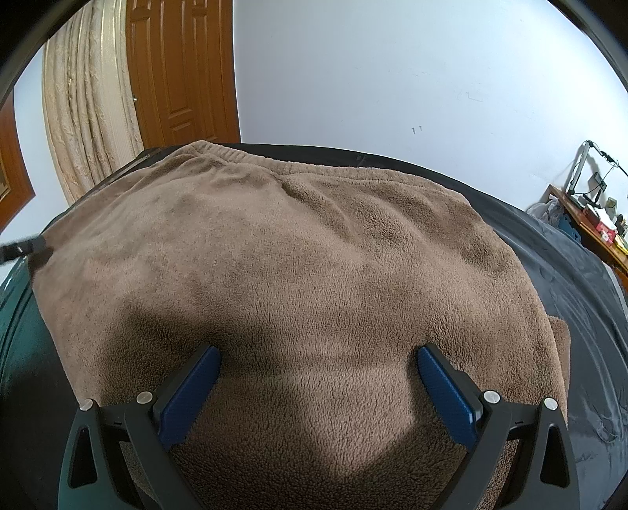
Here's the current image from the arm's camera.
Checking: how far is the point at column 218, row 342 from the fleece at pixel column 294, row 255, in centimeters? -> ~6.4 cm
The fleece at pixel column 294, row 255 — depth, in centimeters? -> ~13.9 cm
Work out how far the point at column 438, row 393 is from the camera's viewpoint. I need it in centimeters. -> ~8.2 cm
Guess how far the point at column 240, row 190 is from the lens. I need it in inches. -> ~7.8 in
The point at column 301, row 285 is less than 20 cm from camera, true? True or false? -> True
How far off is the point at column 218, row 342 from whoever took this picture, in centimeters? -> ~10.7 cm
